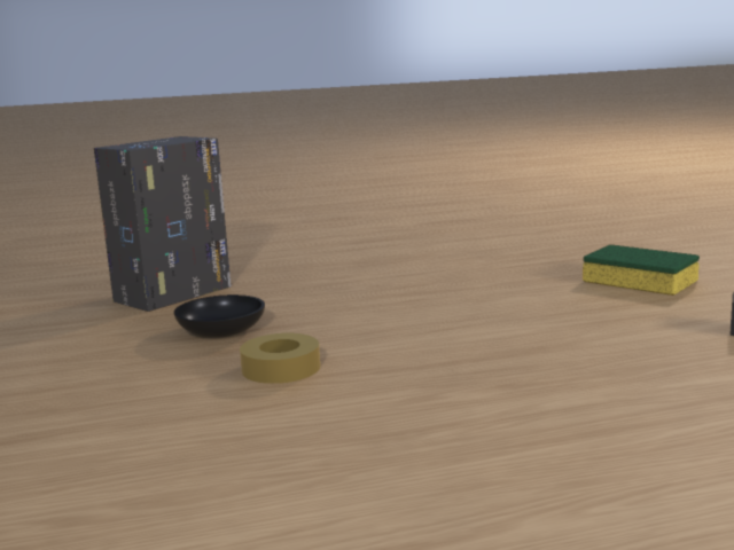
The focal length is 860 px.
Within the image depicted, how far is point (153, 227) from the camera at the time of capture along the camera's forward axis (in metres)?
0.839

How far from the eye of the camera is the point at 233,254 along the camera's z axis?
3.506 feet

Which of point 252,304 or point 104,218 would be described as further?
point 104,218

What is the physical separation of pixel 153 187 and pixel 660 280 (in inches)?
19.47

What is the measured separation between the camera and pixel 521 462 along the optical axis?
0.515 meters

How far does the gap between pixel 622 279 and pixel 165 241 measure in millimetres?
452

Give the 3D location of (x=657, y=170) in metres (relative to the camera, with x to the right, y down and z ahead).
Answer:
(0.527, -0.190, 1.564)

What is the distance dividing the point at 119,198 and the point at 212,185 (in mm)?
97

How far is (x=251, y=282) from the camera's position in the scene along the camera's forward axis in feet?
3.081

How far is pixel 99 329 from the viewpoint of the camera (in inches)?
31.58

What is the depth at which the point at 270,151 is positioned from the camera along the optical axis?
2.113 m

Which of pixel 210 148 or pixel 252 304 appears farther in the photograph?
pixel 210 148

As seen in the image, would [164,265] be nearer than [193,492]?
No

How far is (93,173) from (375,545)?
1.593 m

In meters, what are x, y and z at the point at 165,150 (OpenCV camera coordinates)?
(-0.195, -0.121, 0.837)

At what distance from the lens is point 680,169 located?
1565mm

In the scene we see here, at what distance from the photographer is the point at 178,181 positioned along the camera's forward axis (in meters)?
0.854
